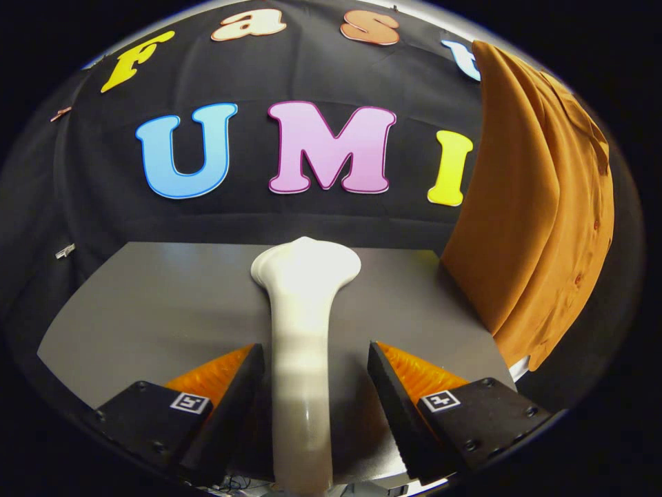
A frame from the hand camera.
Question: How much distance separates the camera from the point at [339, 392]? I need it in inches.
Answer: 5.2 inches

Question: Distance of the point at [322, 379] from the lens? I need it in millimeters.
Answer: 122 millimeters

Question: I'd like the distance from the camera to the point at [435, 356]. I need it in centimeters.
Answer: 16.1 centimeters

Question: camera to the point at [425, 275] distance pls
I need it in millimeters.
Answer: 266 millimeters

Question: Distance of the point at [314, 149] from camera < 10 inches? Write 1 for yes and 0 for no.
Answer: 0

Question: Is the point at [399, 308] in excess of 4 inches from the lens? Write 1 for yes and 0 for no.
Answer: 1

